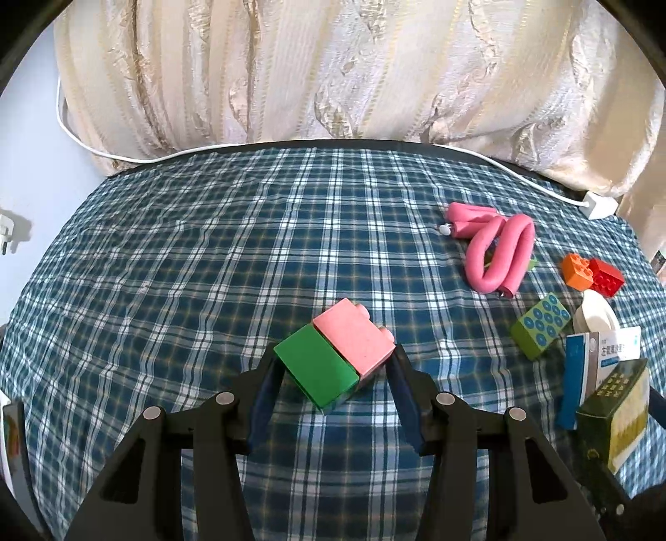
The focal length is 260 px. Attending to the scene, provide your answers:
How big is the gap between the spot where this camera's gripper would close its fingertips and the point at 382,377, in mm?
33

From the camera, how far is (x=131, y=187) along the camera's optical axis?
28.9 centimetres

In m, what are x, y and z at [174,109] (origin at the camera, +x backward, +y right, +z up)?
(-0.271, -0.247, 0.266)

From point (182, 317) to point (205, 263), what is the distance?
0.052m

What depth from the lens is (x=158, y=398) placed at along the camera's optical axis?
0.118 m

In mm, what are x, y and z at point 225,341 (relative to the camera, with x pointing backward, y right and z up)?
(-147, -67, -37)

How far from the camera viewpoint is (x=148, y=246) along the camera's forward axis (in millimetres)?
203

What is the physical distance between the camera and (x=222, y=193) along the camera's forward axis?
25.5cm

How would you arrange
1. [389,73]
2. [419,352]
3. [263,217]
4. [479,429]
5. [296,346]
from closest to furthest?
[479,429] → [296,346] → [419,352] → [263,217] → [389,73]

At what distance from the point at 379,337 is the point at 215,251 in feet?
0.521

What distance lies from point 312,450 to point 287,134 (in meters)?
0.402

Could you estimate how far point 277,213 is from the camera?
0.748ft

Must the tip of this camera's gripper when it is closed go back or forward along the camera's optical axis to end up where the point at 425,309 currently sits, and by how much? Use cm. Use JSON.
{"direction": "forward", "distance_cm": 3.3}

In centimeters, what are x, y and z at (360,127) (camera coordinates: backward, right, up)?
(-34.3, 4.1, 23.8)

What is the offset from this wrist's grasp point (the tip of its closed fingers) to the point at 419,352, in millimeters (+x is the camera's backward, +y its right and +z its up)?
(-11, 51, -7)

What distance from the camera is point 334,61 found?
24.7cm

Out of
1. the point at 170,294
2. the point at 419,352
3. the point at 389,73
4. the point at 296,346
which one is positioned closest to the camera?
the point at 296,346

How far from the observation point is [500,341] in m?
0.145

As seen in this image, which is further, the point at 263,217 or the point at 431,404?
the point at 263,217

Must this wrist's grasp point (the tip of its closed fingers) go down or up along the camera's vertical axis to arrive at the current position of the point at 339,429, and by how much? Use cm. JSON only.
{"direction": "down", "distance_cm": 4.0}

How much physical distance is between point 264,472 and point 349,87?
416 mm

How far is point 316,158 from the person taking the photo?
1.009 feet

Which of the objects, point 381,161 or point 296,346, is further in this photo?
point 381,161

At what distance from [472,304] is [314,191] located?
0.183 m

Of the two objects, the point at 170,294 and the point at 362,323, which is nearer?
the point at 362,323

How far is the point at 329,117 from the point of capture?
0.328 metres

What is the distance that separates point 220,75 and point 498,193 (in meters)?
0.429
